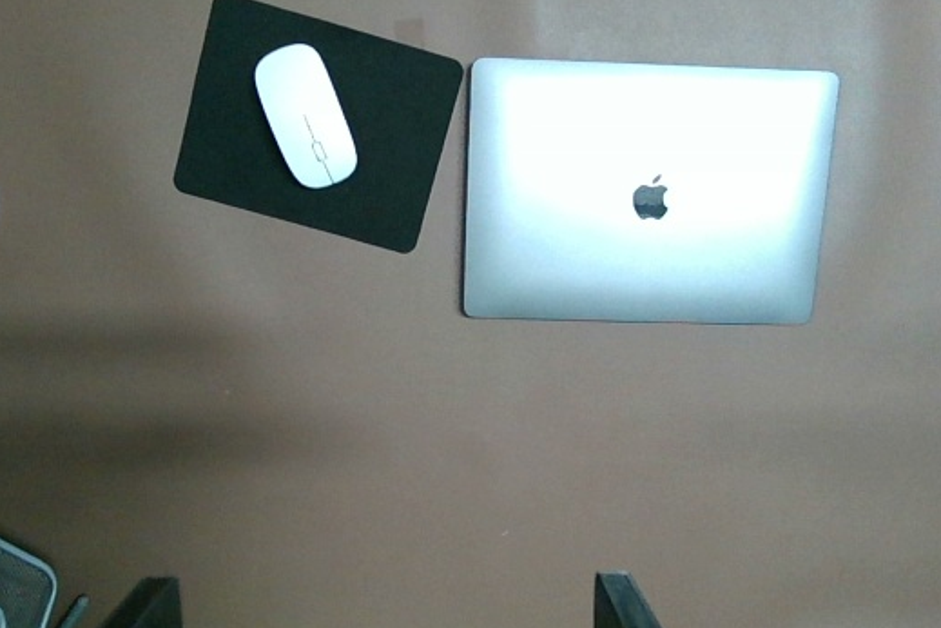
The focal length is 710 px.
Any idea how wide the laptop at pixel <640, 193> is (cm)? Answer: 21.1 cm
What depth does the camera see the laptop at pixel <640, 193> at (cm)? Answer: 58.7 cm
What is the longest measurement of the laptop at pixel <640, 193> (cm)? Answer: 30.2 cm
